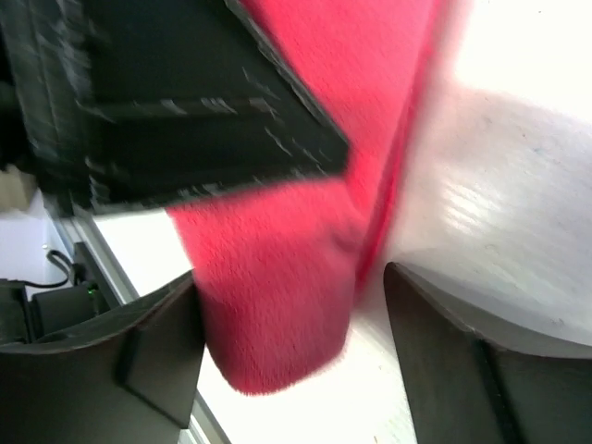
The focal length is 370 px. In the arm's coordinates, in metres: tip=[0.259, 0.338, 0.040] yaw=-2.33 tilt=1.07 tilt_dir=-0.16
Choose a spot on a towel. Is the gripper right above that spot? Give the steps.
Towel: at (282, 254)
Spot straight below the gripper: (346, 263)
Gap right in the image ≈ 0.021 m (as if seen from straight overhead; perspective puts the point's pixel left of the landing spot)
Gap up in the image ≈ 0.011 m
Image right, in the arm's axes = (cos(yaw), sin(yaw)) = (cos(-2.33), sin(-2.33)) = (-0.688, -0.725)
Image up, in the arm's axes = (-sin(yaw), cos(yaw)) = (0.725, -0.688)
Move = gap right · image right + gap up · image up = 0.021 · (-0.688, -0.725) + 0.011 · (0.725, -0.688) = (-0.006, -0.023) m
Goal = tip + move = (0.259, 0.338) + (-0.006, -0.023) = (0.253, 0.315) m
Length of the move = √((-0.006)² + (-0.023)²) = 0.024 m
Lined up (within 0.02 m)? 0.024 ≥ 0.02, so no
